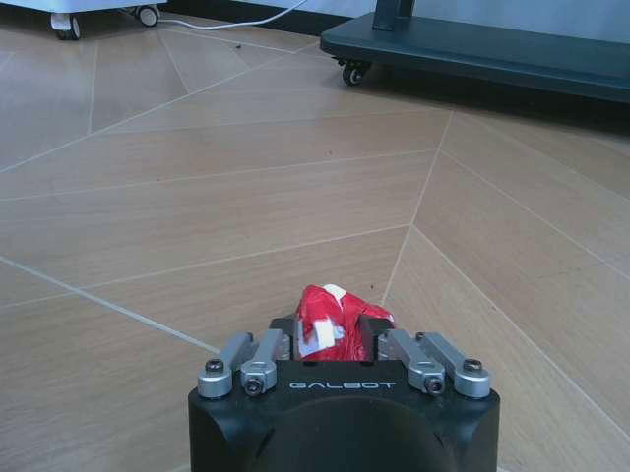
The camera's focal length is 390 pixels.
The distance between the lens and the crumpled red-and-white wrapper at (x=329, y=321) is 22 centimeters.
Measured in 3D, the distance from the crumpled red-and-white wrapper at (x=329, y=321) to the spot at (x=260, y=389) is 9 centimeters.
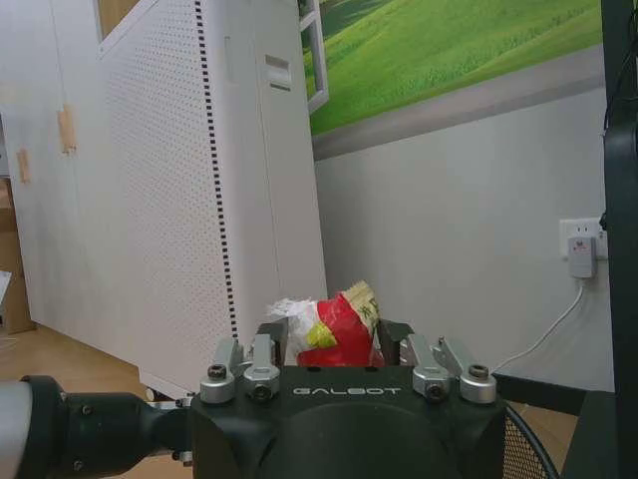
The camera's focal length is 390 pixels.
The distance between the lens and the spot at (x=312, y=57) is 126 centimeters.
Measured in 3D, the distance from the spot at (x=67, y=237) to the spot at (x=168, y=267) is 95 centimeters.
